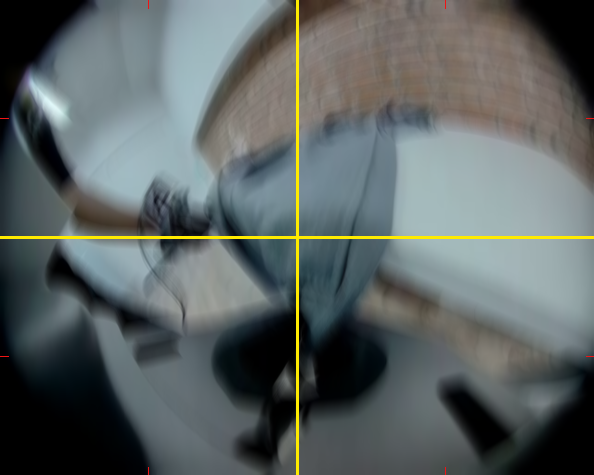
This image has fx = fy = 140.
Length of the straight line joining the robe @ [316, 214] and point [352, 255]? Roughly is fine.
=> 0.04 metres
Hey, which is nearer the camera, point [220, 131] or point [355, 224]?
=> Point [355, 224]
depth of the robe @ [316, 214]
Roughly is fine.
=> 0.09 metres
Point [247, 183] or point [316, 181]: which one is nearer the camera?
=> Point [316, 181]
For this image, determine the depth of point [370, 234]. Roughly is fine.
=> 0.08 metres
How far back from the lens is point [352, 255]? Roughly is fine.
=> 0.08 metres
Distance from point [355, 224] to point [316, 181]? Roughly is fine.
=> 0.05 metres
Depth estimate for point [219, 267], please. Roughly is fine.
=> 1.40 metres
